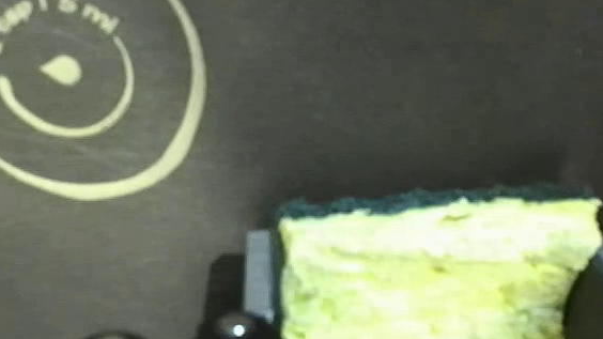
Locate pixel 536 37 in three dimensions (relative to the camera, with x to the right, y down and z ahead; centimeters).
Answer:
(4.4, -2.4, 14.9)

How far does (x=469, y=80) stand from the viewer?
154 millimetres

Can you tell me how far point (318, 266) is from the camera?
0.505 ft

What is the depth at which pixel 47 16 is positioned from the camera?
15.4 centimetres

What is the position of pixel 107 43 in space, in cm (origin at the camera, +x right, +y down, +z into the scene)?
(-3.9, -2.5, 15.6)

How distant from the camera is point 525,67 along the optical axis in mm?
152

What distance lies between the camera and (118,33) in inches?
6.08

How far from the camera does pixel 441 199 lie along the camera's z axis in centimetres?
15.7

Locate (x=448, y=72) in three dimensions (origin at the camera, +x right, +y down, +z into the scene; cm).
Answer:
(2.8, -1.9, 15.3)

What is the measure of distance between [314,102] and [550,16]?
0.153ft

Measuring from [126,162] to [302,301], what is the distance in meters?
0.048

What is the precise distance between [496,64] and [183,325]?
0.308ft

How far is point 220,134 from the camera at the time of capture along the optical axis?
163 millimetres

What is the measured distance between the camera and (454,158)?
6.35 inches

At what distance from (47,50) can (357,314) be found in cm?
8.2

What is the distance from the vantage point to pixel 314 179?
166mm

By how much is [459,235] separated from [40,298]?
0.331 ft

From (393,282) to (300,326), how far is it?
2.1 cm
